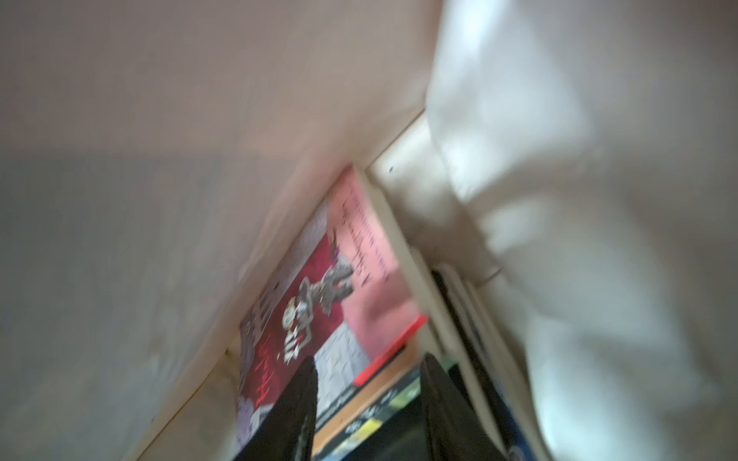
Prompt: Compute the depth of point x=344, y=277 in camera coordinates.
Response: 0.158 metres.

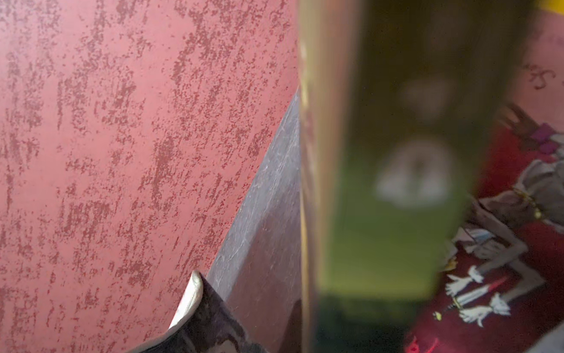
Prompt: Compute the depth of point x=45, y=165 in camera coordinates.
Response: 0.392 metres.

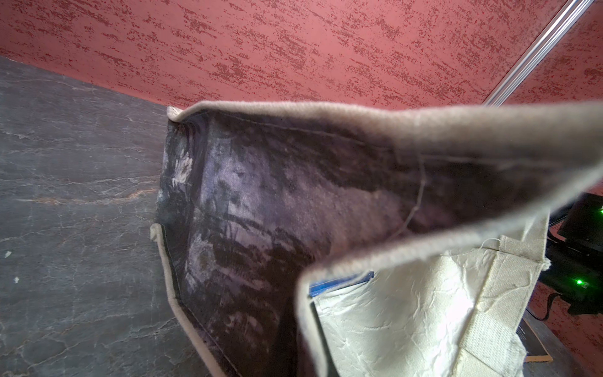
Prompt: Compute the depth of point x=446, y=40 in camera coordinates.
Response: 0.542 metres.

